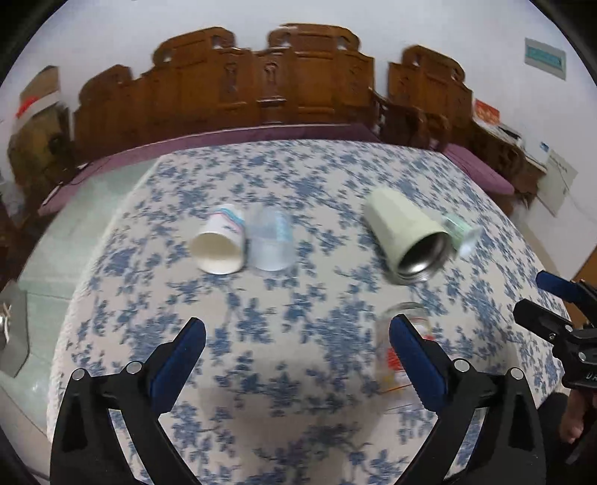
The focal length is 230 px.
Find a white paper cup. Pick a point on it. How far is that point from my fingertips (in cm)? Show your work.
Where the fingertips would meet: pixel (297, 313), depth ≈ 13.1 cm
White paper cup: pixel (216, 250), depth ≈ 27.4 cm
Forward = object depth - fingertip depth = 27.4 - 13.1 = 14.3 cm
Right of the fingertips ≈ -10.2 cm
Down from the fingertips ≈ -3.9 cm
Total distance = sqrt(forward^2 + right^2 + down^2) = sqrt(14.3^2 + (-10.2)^2 + (-3.9)^2) = 18.0 cm
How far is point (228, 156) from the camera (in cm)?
55.7
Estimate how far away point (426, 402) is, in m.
0.07
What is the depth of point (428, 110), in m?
1.10
